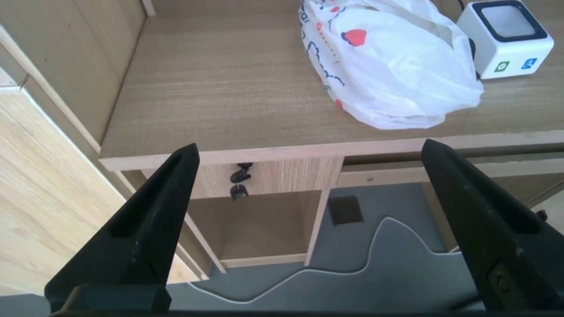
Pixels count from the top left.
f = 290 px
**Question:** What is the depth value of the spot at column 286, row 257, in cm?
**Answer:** 92.9 centimeters

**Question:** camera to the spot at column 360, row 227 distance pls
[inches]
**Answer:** 42.9 inches

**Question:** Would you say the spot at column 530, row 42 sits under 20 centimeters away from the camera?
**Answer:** No

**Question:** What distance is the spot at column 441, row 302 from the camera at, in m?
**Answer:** 0.968 meters

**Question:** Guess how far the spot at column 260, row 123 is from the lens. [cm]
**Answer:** 40.2 centimeters

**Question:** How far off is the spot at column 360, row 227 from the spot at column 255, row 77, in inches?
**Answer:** 31.6 inches

